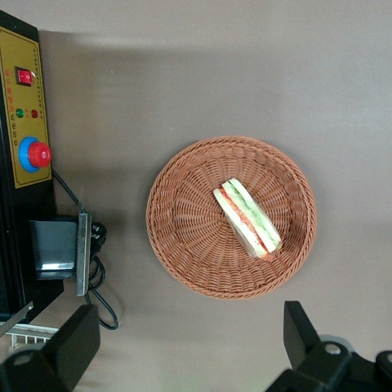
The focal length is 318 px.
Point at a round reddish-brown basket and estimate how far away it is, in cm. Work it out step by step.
Location: (183, 244)
Edge pixels: (145, 218), (316, 218)
Apparent span = 316 - 145 = 171 px
True span: about 29.2 cm
Depth = focal length * true span / apparent span = 318 * 29.2 / 171 = 54.3 cm
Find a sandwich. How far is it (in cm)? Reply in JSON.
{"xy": [249, 218], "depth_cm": 50.2}
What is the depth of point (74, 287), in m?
0.644
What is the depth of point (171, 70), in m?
0.544
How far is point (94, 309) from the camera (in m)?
0.146
